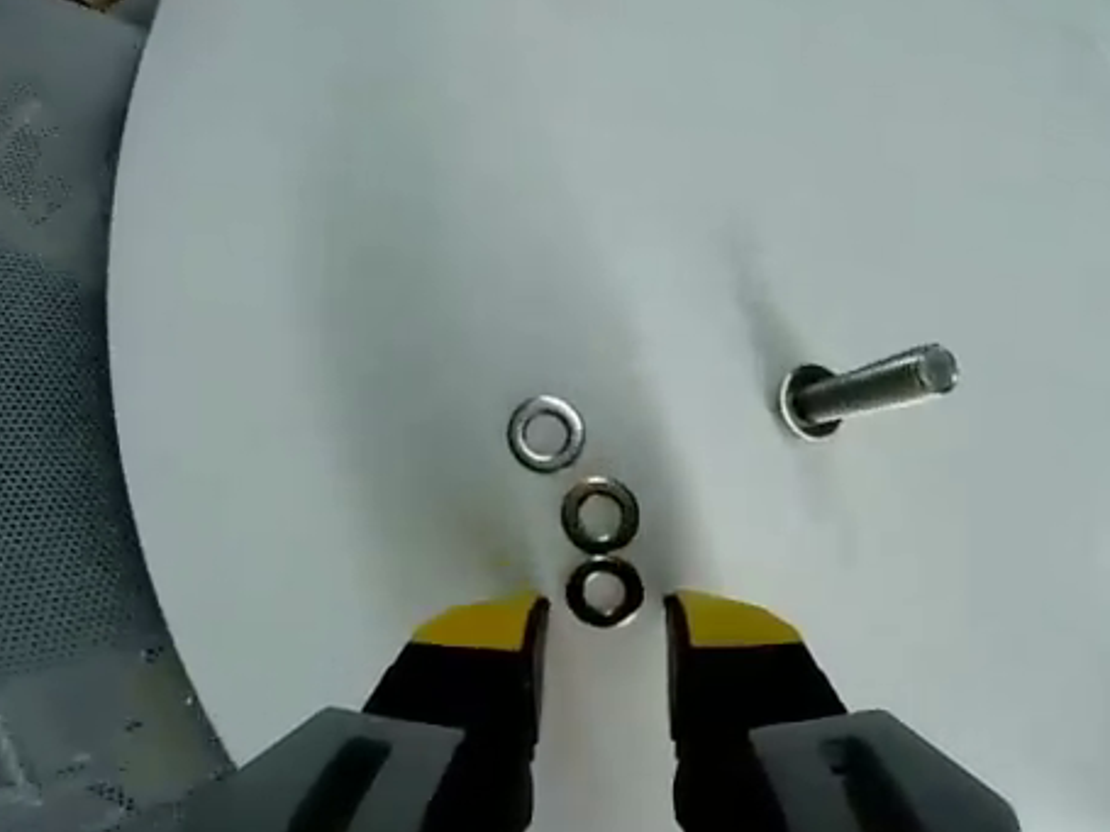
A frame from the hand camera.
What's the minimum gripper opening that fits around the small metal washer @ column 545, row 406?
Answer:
1.9 cm.
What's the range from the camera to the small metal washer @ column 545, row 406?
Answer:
13.1 cm.
